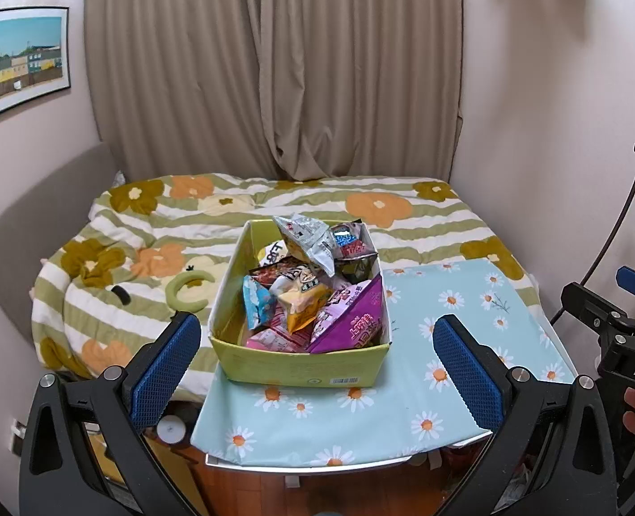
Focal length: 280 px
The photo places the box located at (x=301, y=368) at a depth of 374 millimetres.
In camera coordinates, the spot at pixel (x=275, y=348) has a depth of 418 millimetres.
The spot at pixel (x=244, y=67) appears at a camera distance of 1074 millimetres.
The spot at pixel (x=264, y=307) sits 470 millimetres from the camera.
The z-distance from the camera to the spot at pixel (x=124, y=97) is 1011 millimetres.
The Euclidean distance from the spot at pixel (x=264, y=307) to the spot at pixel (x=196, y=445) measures 265 millimetres.
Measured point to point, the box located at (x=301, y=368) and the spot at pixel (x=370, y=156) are 1438 millimetres apart.
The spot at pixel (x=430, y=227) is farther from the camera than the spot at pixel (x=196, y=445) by 827 millimetres.
